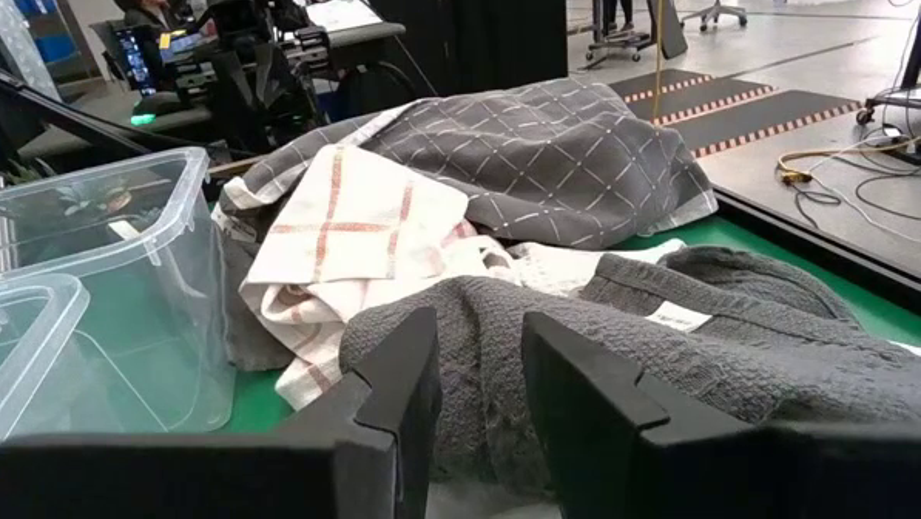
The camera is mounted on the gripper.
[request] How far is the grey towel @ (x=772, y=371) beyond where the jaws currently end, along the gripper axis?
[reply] 1.7 centimetres from the fingertips.
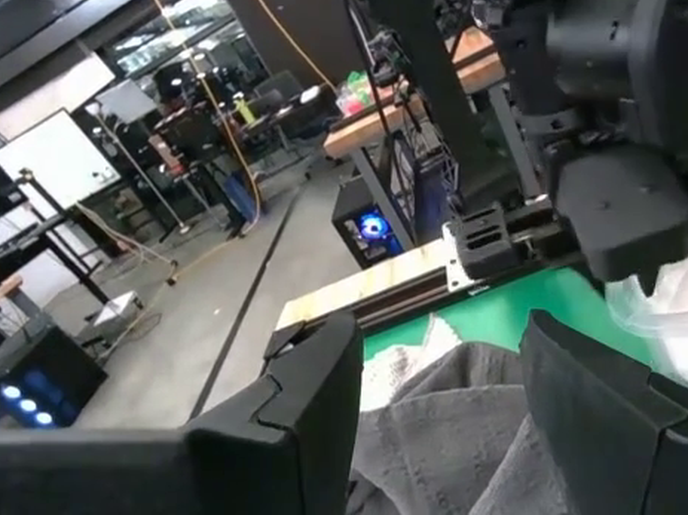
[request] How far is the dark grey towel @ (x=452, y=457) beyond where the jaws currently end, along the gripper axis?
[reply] 15.8 centimetres from the fingertips.
